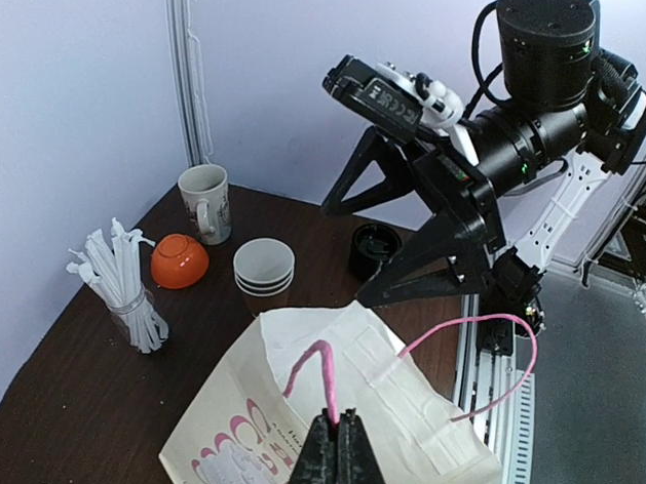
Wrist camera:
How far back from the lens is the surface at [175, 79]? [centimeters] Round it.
I'd estimate 70 centimeters.
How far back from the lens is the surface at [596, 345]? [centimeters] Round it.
I'd estimate 53 centimeters.
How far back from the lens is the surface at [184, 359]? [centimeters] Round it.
I'd estimate 49 centimeters.
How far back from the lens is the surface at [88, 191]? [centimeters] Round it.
I'd estimate 56 centimeters.
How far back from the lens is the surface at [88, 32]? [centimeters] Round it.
I'd estimate 43 centimeters.
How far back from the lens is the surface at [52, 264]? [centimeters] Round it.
I'd estimate 50 centimeters.
